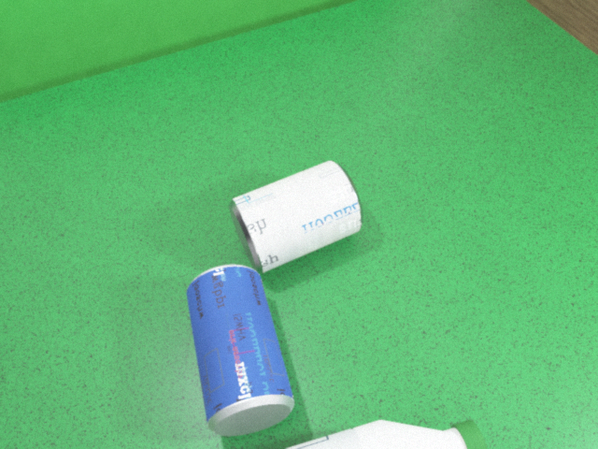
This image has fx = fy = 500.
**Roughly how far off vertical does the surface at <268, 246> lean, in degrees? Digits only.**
28

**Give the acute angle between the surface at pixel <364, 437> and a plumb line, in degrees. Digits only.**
53

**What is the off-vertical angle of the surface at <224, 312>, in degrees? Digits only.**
88

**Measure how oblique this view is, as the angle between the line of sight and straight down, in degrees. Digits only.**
37

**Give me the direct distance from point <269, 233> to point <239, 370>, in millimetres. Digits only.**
124

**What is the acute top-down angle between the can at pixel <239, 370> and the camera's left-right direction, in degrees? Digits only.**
74

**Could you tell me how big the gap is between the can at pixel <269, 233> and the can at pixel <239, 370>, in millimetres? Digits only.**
8

